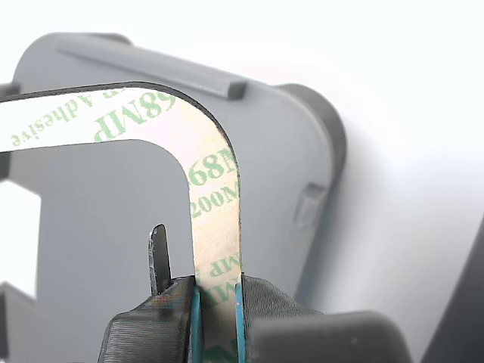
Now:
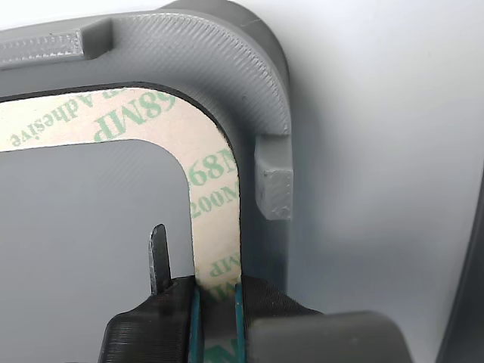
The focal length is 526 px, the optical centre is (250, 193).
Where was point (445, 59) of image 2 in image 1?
[454, 179]
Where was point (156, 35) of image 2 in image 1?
[269, 101]
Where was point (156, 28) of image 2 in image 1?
[271, 97]
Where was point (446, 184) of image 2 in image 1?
[430, 269]
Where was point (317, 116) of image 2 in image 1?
[355, 192]
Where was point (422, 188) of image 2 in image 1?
[412, 266]
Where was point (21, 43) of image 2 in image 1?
[192, 75]
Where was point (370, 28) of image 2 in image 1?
[408, 143]
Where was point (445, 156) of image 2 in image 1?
[434, 248]
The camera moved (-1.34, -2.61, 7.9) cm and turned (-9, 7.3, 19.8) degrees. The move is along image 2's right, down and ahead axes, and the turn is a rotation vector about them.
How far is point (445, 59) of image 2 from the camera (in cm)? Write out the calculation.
Same point in image 1: (454, 179)
Lens distortion: too large to triangulate
Depth ≈ 16.8 cm
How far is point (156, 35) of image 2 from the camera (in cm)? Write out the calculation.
Same point in image 1: (269, 101)
Lens distortion: too large to triangulate
Depth ≈ 11.5 cm
